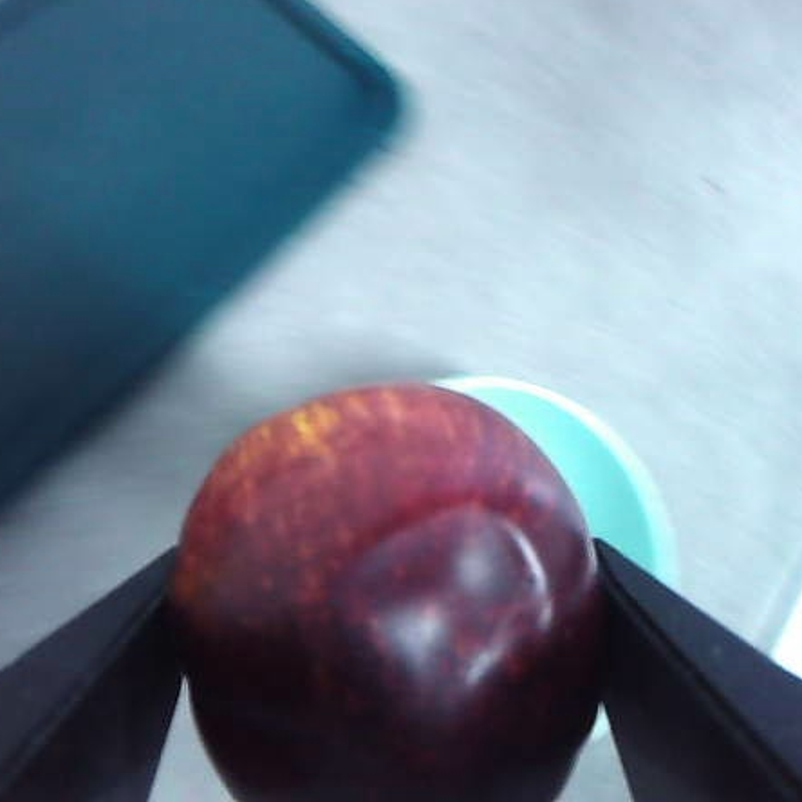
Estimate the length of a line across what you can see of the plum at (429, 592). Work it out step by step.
Real size ≈ 5.3 cm
Endpoints: (172, 592), (598, 592)
Size in pixels = 598 - 172 = 426 px
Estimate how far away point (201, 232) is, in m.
0.328
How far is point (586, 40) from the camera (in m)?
0.420
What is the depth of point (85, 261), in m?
0.312
